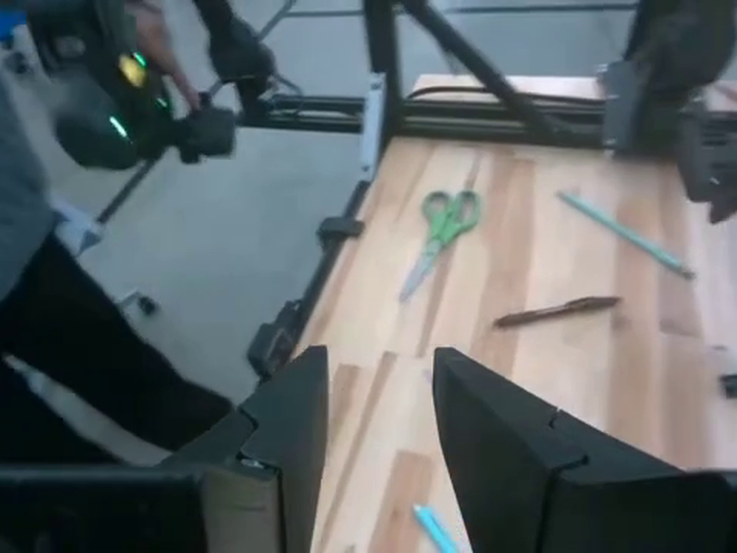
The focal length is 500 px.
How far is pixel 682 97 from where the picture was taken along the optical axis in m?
0.65

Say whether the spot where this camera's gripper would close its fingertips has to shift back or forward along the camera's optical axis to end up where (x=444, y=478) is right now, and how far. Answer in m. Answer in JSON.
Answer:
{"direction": "forward", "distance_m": 0.349}

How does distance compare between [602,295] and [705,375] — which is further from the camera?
[602,295]

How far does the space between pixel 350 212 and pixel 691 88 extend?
44.6 centimetres

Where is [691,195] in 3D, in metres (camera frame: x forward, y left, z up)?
(0.390, -0.243, 0.061)

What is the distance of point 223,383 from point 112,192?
4.124 ft

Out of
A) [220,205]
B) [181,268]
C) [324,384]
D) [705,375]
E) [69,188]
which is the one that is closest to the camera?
[324,384]

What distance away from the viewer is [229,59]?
30.01 inches

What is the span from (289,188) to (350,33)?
1.43m

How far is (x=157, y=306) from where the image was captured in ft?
5.76

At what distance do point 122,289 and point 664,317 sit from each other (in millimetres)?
1802

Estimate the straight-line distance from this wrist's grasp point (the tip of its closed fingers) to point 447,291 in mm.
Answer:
490

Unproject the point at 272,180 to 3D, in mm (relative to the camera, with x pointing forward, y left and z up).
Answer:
(2136, 419, 416)

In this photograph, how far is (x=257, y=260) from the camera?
1.84m

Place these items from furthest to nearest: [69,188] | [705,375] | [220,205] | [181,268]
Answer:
1. [69,188]
2. [220,205]
3. [181,268]
4. [705,375]

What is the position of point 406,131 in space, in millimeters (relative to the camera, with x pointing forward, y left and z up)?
(789, -57, 228)

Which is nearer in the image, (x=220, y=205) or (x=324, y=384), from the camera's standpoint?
(x=324, y=384)

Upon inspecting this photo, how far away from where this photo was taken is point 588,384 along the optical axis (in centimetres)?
50.0

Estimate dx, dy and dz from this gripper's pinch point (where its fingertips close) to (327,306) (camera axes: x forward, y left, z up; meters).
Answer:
(0.487, 0.053, -0.017)

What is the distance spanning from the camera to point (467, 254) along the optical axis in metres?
0.62

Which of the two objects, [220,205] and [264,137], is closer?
[220,205]

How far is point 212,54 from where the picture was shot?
2.483 feet

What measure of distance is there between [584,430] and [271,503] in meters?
0.04

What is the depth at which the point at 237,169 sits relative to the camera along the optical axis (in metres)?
2.22

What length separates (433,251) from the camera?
2.059 feet

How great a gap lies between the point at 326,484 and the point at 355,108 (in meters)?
0.60

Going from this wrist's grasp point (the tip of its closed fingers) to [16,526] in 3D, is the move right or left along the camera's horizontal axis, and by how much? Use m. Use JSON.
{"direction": "left", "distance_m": 0.028}
